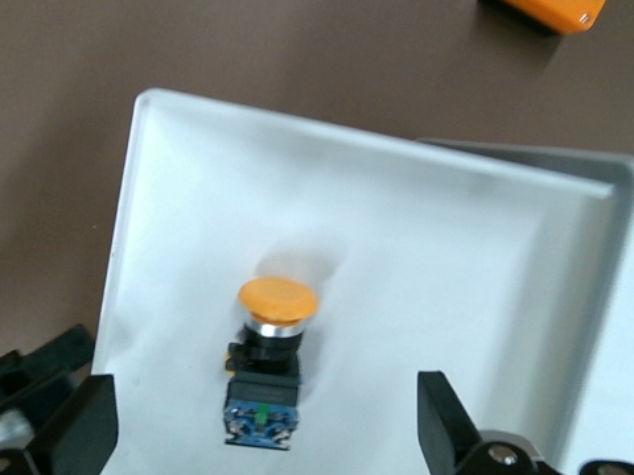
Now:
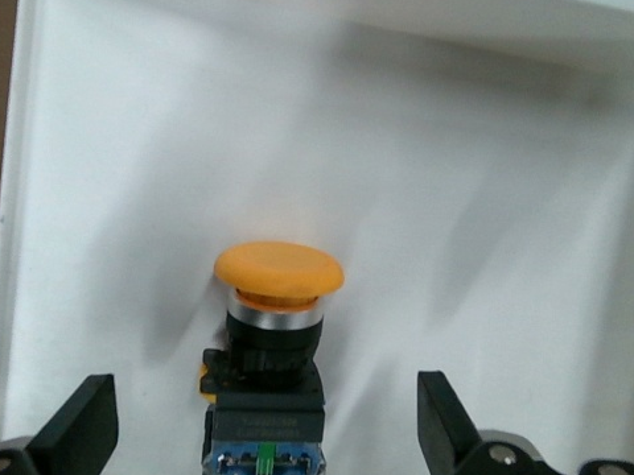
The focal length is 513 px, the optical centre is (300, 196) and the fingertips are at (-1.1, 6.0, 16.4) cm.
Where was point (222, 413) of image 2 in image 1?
[237, 383]
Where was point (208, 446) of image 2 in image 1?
[227, 402]
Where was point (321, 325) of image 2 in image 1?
[302, 335]
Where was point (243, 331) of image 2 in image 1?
[252, 335]
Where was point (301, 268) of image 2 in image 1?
[290, 300]
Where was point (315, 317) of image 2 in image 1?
[298, 330]
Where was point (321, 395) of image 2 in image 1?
[298, 378]
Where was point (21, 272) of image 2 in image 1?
[121, 286]
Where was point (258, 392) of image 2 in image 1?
[260, 372]
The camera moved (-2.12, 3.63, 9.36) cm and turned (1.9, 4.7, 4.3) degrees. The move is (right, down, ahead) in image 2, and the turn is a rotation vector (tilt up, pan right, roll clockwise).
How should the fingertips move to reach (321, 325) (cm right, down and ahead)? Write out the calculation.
Same point in image 1: (302, 335)
Lens distortion: small
Corrected for the turn = (302, 335) rotated by (-1.9, -4.7, -4.3) degrees = (271, 355)
Shift in x = 271 − 321 = -50 px
Pixels from centre = 271 − 300 = -29 px
Depth = (focal length × move right − pixels from centre × move ahead) / shift = (513 × (-2.12) − (-29) × 9.36) / (-50) = (-1087.56 − (-271.44)) / (-50) = -816.12 / (-50) = 16.3 cm
Right of the camera = (x − centre x) × depth / focal length = (321 − 300) × 16.3 / 513 = 0.7 cm
Down from the camera = (y − centre y) × depth / focal length = (325 − 196) × 16.3 / 513 = 4.1 cm
From the fingertips = (right, down, depth) − fingertips = (0.7, 4.1, 16.3) − (-1.1, 6.0, 16.4) = (1.8, -1.9, -0.1) cm
If I closed now, would that point be between the fingertips? maybe
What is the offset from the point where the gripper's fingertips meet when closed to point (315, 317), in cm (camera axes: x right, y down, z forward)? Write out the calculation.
Same point in image 1: (298, 330)
Lens distortion: small
Corrected for the turn = (298, 330) rotated by (-1.9, -4.7, -4.3) degrees = (266, 350)
Shift in x = 266 − 315 = -49 px
Pixels from centre = 266 − 300 = -34 px
Depth = (focal length × move right − pixels from centre × move ahead) / shift = (513 × (-2.12) − (-34) × 9.36) / (-49) = (-1087.56 − (-318.24)) / (-49) = -769.32 / (-49) = 15.7 cm
Right of the camera = (x − centre x) × depth / focal length = (315 − 300) × 15.7 / 513 = 0.5 cm
Down from the camera = (y − centre y) × depth / focal length = (317 − 196) × 15.7 / 513 = 3.7 cm
From the fingertips = (right, down, depth) − fingertips = (0.5, 3.7, 15.7) − (-1.1, 6.0, 16.4) = (1.6, -2.3, -0.7) cm
If I closed now, would that point be between the fingertips? no
